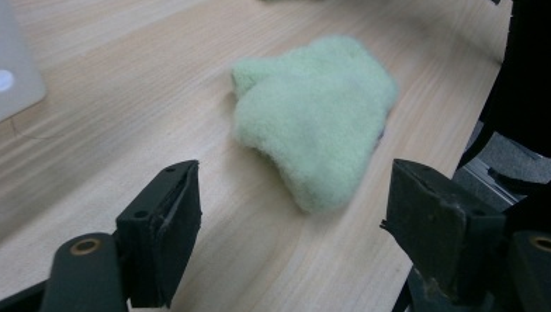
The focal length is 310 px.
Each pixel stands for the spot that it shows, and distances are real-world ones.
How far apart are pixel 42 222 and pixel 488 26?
1.278 feet

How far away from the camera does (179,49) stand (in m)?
0.167

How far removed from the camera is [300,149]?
129mm

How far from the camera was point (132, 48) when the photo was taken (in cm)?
15.8

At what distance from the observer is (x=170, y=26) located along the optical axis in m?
0.175

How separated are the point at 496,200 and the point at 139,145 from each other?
4.219ft

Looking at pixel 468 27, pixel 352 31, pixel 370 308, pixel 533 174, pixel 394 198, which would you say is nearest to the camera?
pixel 394 198

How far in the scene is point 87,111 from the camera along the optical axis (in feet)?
0.436

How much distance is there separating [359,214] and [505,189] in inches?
49.80

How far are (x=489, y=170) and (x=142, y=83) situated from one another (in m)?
1.329

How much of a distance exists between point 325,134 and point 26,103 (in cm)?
12.7

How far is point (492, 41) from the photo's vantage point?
0.292 m

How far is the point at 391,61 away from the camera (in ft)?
0.740

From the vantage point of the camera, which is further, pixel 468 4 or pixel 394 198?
pixel 468 4

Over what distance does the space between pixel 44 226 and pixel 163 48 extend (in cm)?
10.5

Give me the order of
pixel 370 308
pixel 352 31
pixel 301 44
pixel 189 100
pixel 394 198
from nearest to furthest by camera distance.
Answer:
pixel 394 198 < pixel 370 308 < pixel 189 100 < pixel 301 44 < pixel 352 31

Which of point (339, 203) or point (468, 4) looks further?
point (468, 4)

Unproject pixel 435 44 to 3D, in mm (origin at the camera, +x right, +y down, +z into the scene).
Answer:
(134, -94, 257)

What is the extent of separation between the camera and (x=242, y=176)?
0.141 m

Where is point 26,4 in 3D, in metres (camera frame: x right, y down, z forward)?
(-0.126, -0.076, 0.150)

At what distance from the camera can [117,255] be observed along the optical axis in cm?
6.1

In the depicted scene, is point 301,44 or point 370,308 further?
point 301,44

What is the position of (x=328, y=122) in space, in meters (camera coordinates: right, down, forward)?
(0.025, -0.016, 0.146)
